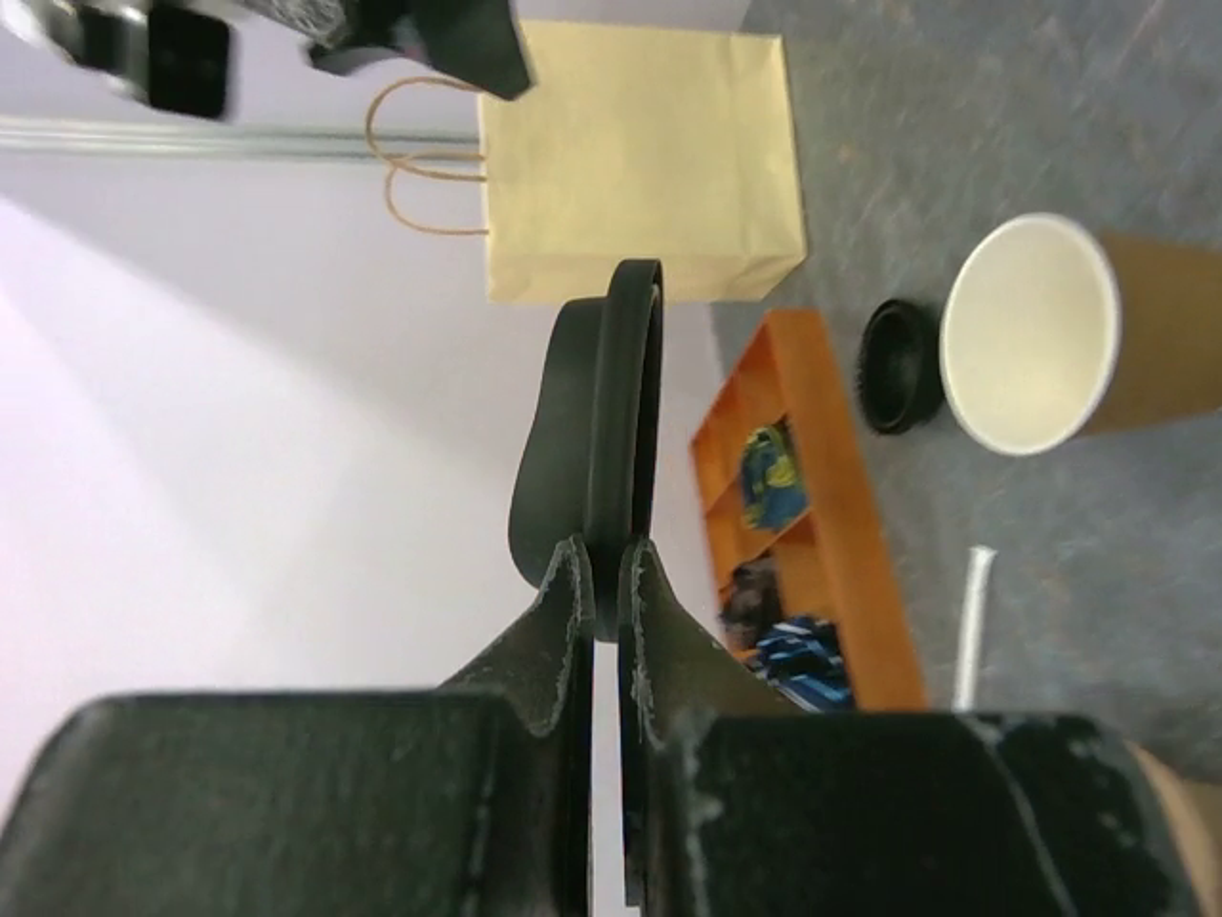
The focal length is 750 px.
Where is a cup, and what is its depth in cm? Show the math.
Position in the image: (1079, 333)
Endpoints: (1081, 228), (1081, 434)
Size in the image = 434 − 228 = 206 px
Physical size ≈ 6.9 cm
Distance = focal length × physical size / size in the image = 750 × 6.9 / 206 = 25.1 cm
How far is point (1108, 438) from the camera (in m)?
0.349
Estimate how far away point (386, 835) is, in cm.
3.0
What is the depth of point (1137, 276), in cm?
24.6
